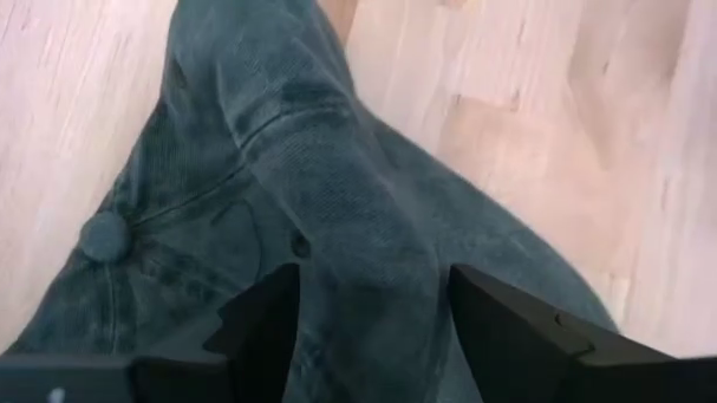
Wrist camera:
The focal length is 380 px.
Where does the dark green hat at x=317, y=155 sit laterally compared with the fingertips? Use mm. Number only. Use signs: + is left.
+16
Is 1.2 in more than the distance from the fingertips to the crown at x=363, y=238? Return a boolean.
true
